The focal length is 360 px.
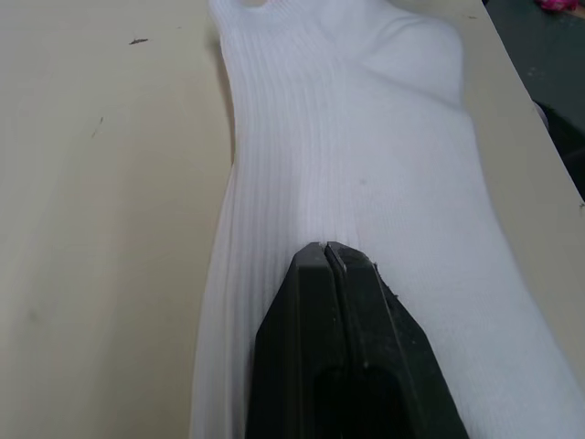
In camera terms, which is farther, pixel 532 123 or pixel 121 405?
pixel 532 123

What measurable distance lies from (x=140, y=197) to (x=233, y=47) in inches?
2.56

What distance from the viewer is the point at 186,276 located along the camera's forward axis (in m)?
0.093

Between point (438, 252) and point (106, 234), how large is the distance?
0.303ft

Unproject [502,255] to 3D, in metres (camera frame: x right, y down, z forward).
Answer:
(0.059, 0.010, 0.102)

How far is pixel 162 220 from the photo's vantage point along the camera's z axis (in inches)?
4.03

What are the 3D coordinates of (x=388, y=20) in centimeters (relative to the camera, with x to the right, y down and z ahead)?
(4.1, -8.4, 15.3)

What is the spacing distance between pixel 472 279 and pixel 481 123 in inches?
2.69

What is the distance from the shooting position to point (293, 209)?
0.100 m

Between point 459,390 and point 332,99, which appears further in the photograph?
point 332,99

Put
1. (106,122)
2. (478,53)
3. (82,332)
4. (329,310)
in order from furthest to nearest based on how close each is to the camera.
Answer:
(478,53) → (106,122) → (82,332) → (329,310)

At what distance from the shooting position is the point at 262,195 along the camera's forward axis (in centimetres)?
10.2

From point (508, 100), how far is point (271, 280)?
0.125 m

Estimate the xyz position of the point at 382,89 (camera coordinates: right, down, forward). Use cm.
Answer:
(3.2, -4.6, 12.9)

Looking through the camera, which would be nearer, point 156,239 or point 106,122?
point 156,239

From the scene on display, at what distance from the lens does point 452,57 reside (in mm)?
151

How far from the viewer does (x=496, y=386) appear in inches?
3.14

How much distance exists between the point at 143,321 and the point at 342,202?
6.1cm

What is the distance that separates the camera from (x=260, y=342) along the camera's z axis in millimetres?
68

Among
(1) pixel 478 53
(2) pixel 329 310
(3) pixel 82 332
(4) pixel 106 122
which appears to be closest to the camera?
(2) pixel 329 310

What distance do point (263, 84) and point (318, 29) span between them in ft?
0.132

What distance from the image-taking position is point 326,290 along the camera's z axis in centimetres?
6.7

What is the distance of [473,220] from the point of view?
10.7 centimetres
